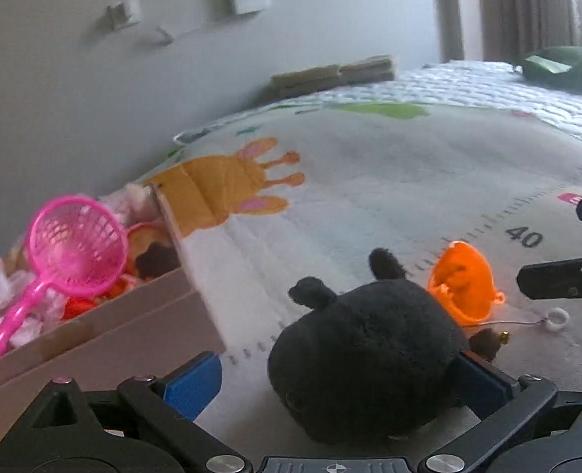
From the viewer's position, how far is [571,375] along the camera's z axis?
0.147 meters

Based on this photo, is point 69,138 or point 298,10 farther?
point 298,10

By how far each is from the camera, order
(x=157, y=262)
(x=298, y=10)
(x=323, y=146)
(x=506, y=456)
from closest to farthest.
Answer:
(x=506, y=456) → (x=157, y=262) → (x=323, y=146) → (x=298, y=10)

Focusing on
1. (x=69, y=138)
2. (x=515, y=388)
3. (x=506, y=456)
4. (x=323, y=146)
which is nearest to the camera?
(x=506, y=456)

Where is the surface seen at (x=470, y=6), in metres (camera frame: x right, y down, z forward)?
(0.895, -1.254, 1.553)

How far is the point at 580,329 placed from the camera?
0.169 meters

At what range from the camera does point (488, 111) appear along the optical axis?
586 mm

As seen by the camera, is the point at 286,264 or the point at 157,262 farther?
the point at 286,264

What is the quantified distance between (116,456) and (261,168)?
16.71 inches

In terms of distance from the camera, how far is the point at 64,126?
88.8 centimetres

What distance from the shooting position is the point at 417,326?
0.123m

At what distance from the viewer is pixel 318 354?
0.392 feet

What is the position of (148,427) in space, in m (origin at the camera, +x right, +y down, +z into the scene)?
(-0.033, 0.042, 0.072)

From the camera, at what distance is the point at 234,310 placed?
0.261 metres

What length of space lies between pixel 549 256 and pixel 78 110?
110.5cm

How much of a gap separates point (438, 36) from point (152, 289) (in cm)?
188.7

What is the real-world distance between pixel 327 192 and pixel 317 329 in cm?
28.6

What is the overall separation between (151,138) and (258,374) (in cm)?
100.6

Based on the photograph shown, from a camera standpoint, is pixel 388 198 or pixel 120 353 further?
pixel 388 198

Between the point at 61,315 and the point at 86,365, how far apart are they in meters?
0.050

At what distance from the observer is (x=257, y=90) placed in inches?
46.53

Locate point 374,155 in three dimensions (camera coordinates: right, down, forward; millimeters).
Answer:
(99, -98, 440)

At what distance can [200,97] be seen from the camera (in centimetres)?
109.0
